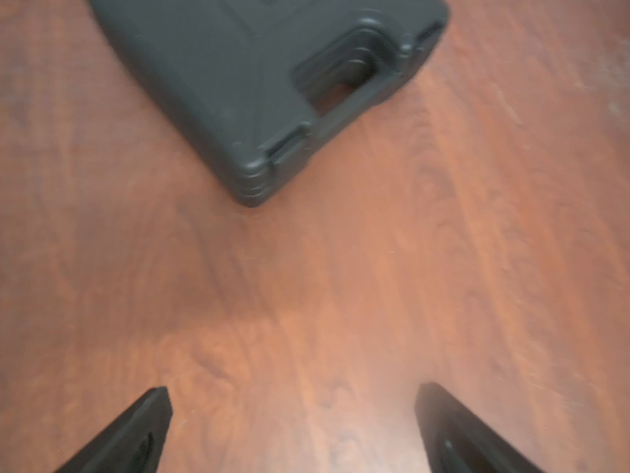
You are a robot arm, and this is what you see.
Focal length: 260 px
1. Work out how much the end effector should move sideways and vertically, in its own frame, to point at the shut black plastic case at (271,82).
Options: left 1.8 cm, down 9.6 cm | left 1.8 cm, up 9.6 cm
left 1.8 cm, up 9.6 cm
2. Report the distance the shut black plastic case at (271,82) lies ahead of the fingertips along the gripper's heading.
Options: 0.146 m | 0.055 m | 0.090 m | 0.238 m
0.146 m
